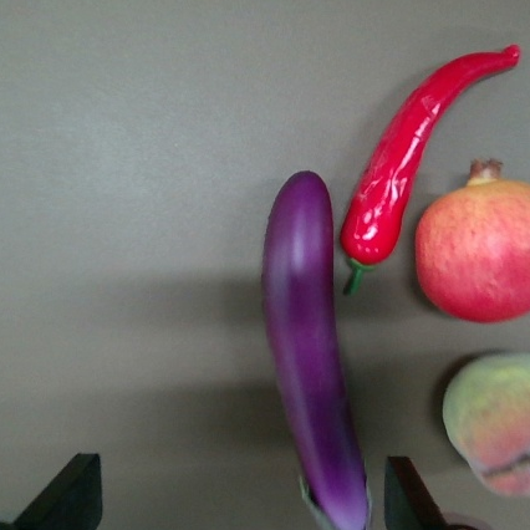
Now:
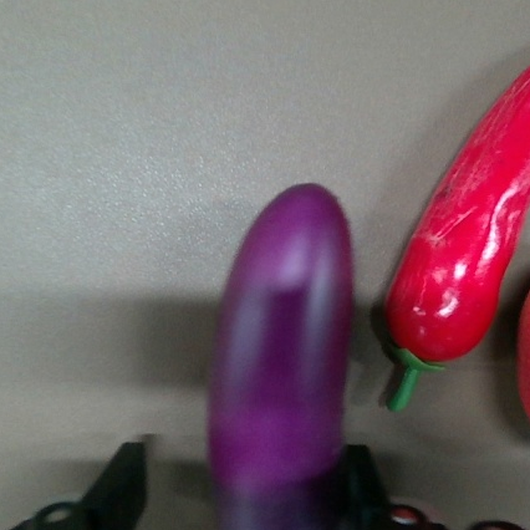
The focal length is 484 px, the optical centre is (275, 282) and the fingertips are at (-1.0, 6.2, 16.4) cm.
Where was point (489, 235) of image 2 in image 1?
[392, 191]
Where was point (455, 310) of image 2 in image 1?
[376, 234]
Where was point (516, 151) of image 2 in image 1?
[403, 144]
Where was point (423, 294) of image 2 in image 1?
[358, 226]
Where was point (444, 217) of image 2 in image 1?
[367, 183]
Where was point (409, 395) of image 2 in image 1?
[357, 283]
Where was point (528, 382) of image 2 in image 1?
[417, 270]
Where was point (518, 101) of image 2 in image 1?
[404, 114]
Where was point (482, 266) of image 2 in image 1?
[388, 209]
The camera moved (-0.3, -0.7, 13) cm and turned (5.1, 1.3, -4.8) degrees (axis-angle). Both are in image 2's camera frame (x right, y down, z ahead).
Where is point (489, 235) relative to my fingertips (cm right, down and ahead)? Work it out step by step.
In image 1: (392, 191)
Lens distortion: small
With the camera's turn undone = (392, 191) rotated by (-5.1, -1.3, 4.8) degrees = (384, 245)
Parallax in x = 384 - 489 = -105 px
Pixels from centre = 384 - 275 = 109 px
Depth = (focal length * move right - pixels from centre * move ahead) / parallax = (484 * (-0.3) - 109 * 13) / (-105) = (-145.2 - 1417) / (-105) = -1562.2 / (-105) = 14.9 cm
Right of the camera = (x - centre x) * depth / focal length = (489 - 275) * 14.9 / 484 = 6.6 cm
Down from the camera = (y - centre y) * depth / focal length = (235 - 282) * 14.9 / 484 = -1.4 cm
From the fingertips = (right, down, depth) - fingertips = (6.6, -1.4, 14.9) - (-1.0, 6.2, 16.4) = (7.6, -7.6, -1.5) cm
If I closed now, would that point be between the fingertips? no
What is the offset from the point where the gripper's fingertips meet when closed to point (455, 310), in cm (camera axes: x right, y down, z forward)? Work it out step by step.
In image 1: (376, 234)
Lens distortion: small
With the camera's turn undone = (376, 234) rotated by (-5.1, -1.3, 4.8) degrees = (366, 285)
Parallax in x = 366 - 455 = -89 px
Pixels from centre = 366 - 275 = 91 px
Depth = (focal length * move right - pixels from centre * move ahead) / parallax = (484 * (-0.3) - 91 * 13) / (-89) = (-145.2 - 1183) / (-89) = -1328.2 / (-89) = 14.9 cm
Right of the camera = (x - centre x) * depth / focal length = (455 - 275) * 14.9 / 484 = 5.5 cm
Down from the camera = (y - centre y) * depth / focal length = (310 - 282) * 14.9 / 484 = 0.9 cm
From the fingertips = (right, down, depth) - fingertips = (5.5, 0.9, 14.9) - (-1.0, 6.2, 16.4) = (6.5, -5.3, -1.5) cm
If I closed now, would that point be between the fingertips? no
